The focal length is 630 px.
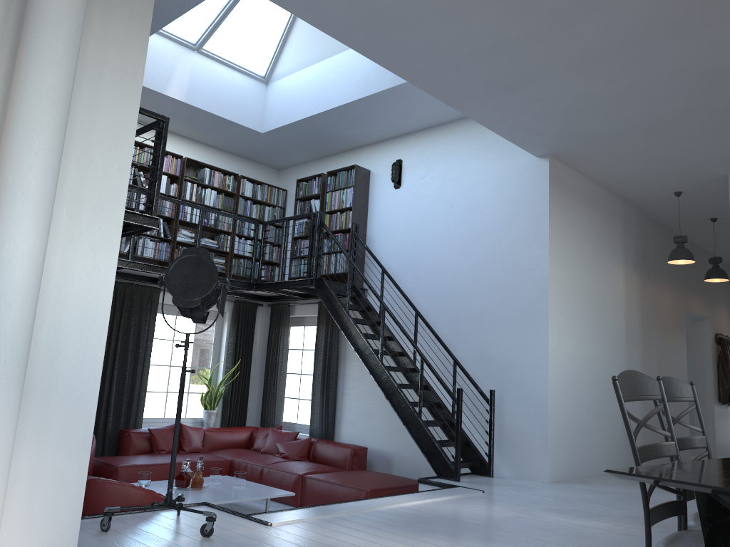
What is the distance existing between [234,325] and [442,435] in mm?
3517

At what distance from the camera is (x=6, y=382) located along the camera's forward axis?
247 centimetres

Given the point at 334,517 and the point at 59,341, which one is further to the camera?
the point at 334,517

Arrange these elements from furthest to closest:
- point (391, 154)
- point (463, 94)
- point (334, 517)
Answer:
point (391, 154)
point (463, 94)
point (334, 517)

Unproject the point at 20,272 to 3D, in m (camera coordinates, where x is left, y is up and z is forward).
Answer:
(1.38, -0.10, 2.54)

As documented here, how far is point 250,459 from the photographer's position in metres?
7.54

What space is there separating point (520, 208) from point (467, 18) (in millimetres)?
2939

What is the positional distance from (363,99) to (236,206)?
2.77m

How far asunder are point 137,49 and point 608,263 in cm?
604

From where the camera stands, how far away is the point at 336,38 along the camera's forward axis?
4.66m

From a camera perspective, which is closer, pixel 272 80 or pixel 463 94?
pixel 463 94

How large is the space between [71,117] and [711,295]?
10483 millimetres

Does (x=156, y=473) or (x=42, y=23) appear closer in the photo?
(x=42, y=23)

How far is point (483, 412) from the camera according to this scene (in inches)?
262

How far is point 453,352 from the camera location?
23.2 ft

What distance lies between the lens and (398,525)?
12.7 ft

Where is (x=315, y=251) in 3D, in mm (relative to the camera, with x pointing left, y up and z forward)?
(595, -35, 7586)

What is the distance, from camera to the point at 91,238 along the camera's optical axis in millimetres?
3063

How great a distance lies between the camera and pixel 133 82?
3303 mm

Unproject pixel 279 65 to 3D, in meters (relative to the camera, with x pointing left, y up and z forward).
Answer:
(1.13, 2.41, 8.32)

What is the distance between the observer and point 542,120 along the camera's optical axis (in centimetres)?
584

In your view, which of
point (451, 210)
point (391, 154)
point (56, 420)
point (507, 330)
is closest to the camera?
point (56, 420)

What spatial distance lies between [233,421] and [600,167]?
19.1ft
